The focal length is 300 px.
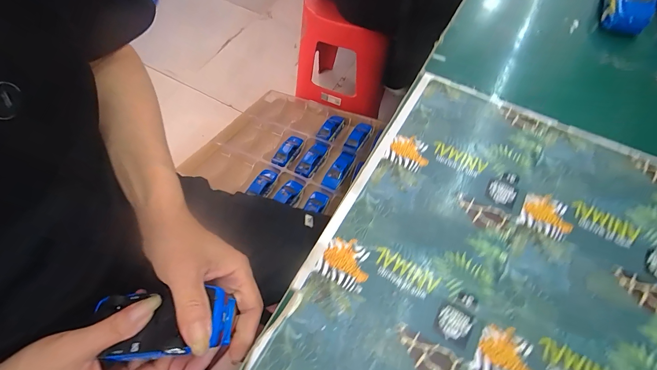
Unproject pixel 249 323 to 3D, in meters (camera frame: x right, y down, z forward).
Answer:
(-0.072, 0.124, 0.271)

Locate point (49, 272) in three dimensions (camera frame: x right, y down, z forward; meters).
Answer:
(-0.239, 0.075, 0.258)

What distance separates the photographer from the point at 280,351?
0.236 meters

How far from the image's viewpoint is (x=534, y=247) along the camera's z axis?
0.276m

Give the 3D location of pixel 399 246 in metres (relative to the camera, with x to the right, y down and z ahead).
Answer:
(0.065, 0.056, 0.278)

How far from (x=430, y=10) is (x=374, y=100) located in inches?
14.98

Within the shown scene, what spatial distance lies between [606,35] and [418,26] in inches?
18.36

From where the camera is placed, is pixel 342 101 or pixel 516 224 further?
pixel 342 101

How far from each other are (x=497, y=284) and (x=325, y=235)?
6.13 inches

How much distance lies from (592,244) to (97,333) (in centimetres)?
42.9

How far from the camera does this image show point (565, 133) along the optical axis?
342mm

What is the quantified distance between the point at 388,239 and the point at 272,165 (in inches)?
23.78

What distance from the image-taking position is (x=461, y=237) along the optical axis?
0.923 feet

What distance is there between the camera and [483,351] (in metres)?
0.237

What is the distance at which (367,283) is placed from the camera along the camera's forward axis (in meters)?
0.262

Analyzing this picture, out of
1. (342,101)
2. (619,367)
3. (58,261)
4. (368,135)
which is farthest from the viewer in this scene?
(342,101)

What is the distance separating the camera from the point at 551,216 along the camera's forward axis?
0.951 ft

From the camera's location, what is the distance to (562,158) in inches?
12.73

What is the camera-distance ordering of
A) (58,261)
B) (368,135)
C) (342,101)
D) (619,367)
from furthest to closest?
(342,101) > (368,135) > (58,261) > (619,367)

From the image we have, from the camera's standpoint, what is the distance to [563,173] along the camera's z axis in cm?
31.5

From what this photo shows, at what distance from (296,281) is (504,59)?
20.83 inches

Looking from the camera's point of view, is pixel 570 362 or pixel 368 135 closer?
pixel 570 362

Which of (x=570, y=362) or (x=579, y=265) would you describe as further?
(x=579, y=265)
